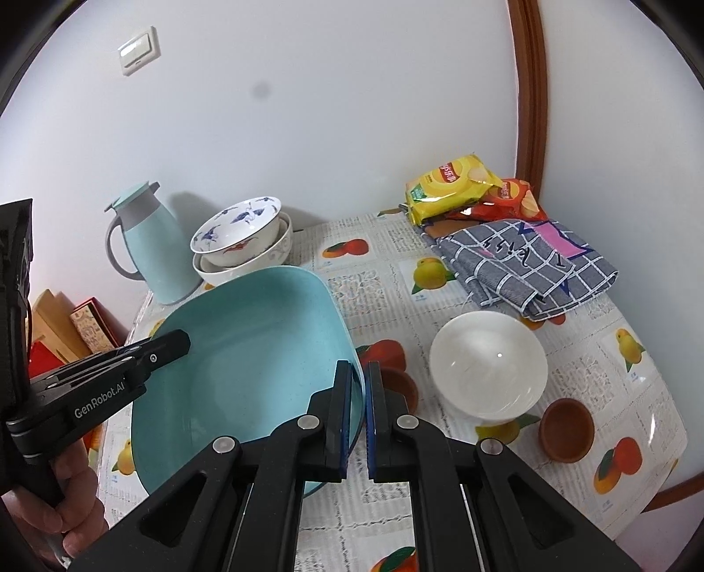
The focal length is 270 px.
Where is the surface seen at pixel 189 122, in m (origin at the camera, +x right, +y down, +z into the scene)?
(-0.323, -0.341, 0.363)

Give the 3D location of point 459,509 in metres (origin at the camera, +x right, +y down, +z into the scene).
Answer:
(0.022, 0.045, 0.042)

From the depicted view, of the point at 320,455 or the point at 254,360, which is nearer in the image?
the point at 320,455

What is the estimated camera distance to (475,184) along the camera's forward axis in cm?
41.1

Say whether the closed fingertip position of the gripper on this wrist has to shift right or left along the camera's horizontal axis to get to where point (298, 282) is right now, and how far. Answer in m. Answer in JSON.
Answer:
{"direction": "left", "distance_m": 0.036}

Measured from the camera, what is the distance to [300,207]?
21.50 inches

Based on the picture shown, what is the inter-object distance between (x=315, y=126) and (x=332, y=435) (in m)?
0.53

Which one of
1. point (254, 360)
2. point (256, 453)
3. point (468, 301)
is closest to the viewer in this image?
point (256, 453)

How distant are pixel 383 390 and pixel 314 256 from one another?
16.14 inches

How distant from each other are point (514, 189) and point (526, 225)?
0.354 feet

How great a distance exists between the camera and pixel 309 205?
54.7 centimetres

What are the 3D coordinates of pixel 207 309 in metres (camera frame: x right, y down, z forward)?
(-0.101, 0.007, 0.162)

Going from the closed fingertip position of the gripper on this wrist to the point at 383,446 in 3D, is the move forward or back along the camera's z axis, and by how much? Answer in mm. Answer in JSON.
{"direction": "back", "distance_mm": 60}

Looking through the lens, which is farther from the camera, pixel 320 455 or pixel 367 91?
pixel 367 91

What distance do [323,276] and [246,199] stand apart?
25.8cm

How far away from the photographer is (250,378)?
150 mm

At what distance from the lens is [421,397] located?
0.900ft

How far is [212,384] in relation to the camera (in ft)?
0.49

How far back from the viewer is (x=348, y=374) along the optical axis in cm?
10.3

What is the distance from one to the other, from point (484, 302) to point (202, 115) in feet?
1.90

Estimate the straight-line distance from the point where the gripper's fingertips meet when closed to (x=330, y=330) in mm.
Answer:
31

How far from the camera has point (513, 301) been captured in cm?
27.7

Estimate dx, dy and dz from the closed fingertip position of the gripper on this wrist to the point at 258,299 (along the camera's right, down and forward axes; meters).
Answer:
(-0.065, -0.037, 0.037)

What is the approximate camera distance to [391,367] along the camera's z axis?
30.3 centimetres

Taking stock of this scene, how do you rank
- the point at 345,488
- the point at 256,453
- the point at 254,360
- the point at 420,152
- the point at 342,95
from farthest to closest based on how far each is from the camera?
the point at 420,152 > the point at 342,95 > the point at 345,488 > the point at 254,360 > the point at 256,453

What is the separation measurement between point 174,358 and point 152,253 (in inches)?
14.56

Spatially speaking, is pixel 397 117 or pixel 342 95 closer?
pixel 342 95
